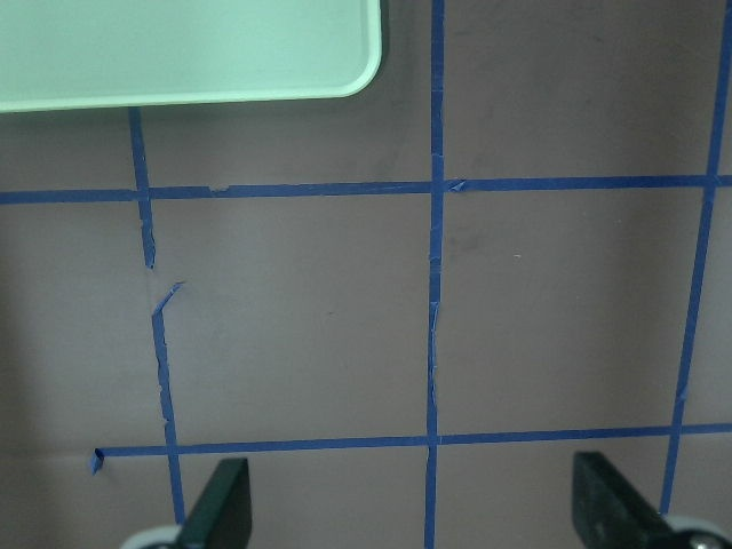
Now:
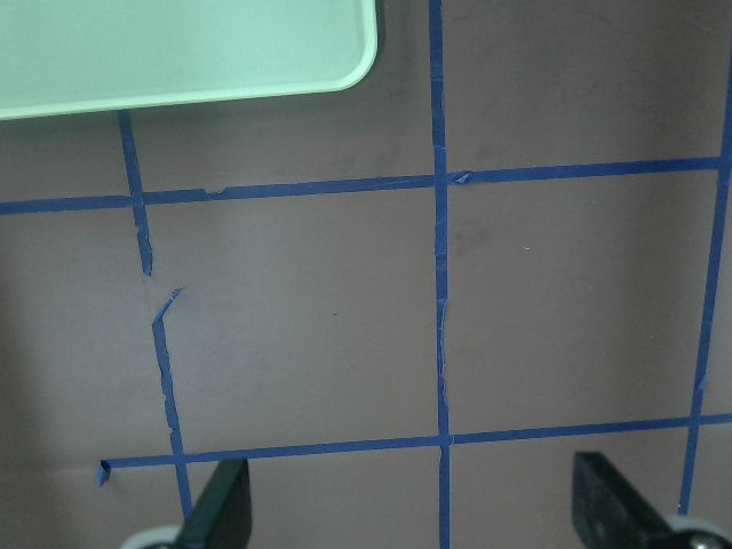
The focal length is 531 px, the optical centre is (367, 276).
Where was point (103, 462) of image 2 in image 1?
[97, 450]
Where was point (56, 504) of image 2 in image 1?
[49, 491]
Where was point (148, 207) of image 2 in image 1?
[153, 202]
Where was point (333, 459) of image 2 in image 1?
[323, 455]
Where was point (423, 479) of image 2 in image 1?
[410, 478]
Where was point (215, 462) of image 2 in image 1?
[211, 457]
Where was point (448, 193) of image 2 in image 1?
[444, 200]
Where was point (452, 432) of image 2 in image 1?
[440, 433]
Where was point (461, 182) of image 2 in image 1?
[457, 189]
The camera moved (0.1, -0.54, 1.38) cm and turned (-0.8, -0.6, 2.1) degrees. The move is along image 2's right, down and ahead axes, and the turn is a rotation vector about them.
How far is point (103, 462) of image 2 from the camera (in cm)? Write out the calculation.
Same point in image 1: (97, 450)
Lens distortion: small
With the camera's turn undone = (97, 450) rotated by (0.8, 0.6, -2.1) degrees = (112, 451)
Shift in y = 451 - 462 = -11 px
Pixels from centre = 451 - 276 = 175 px
Depth = (focal length * move down - pixels from centre * move ahead) / shift = (531 * (-0.54) - 175 * 1.38) / (-11) = (-286.74 - 241.5) / (-11) = -528.24 / (-11) = 48.0 cm
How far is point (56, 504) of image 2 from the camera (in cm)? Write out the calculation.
Same point in image 1: (49, 491)
Lens distortion: small
With the camera's turn undone = (49, 491) rotated by (0.8, 0.6, -2.1) degrees = (66, 492)
Shift in y = 492 - 504 = -12 px
Pixels from centre = 492 - 276 = 216 px
Depth = (focal length * move down - pixels from centre * move ahead) / shift = (531 * (-0.54) - 216 * 1.38) / (-12) = (-286.74 - 298.08) / (-12) = -584.82 / (-12) = 48.7 cm
